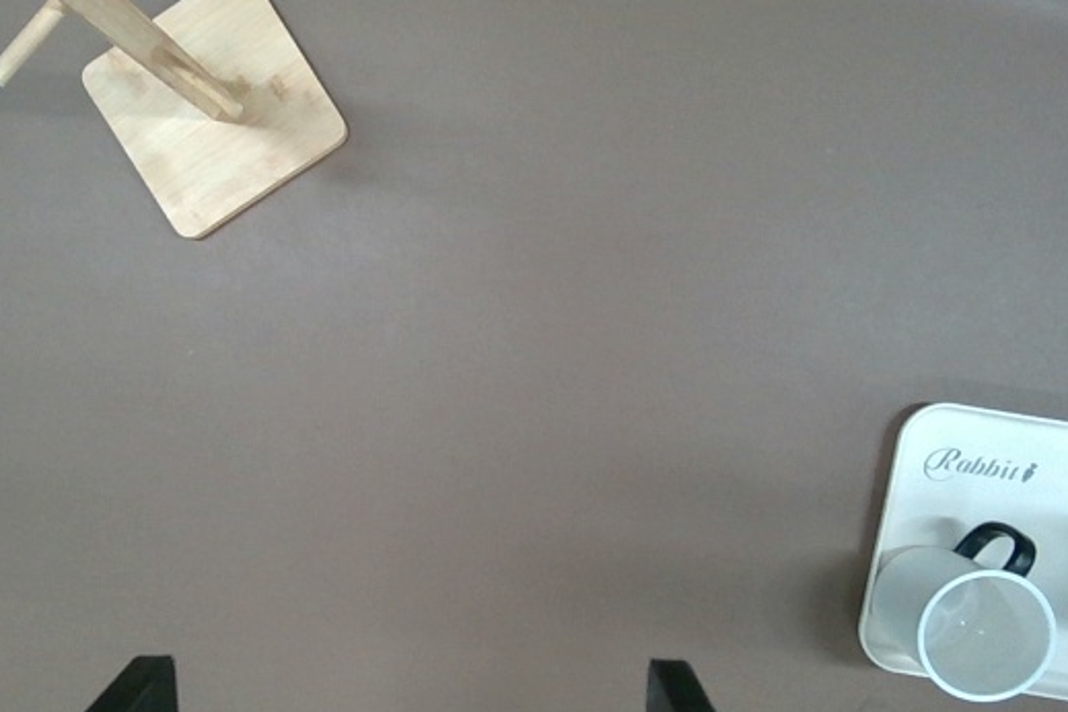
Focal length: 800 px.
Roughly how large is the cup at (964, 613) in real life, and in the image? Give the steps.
Actual size ≈ 11.1 cm
Endpoints: (943, 547), (992, 700)
Apparent size = √((992 - 943)² + (700 - 547)²) = 161 px
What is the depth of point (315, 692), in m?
0.673
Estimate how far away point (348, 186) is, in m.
0.640
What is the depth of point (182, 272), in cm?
65.1
